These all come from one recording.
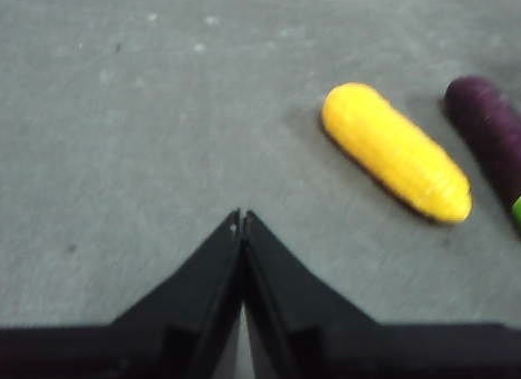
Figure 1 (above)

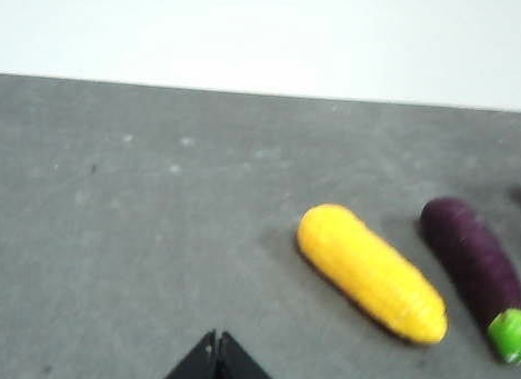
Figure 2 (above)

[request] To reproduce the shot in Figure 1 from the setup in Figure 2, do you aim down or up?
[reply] down
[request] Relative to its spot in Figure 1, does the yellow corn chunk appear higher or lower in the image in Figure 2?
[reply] lower
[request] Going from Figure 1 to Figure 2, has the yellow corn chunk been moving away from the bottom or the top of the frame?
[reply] the top
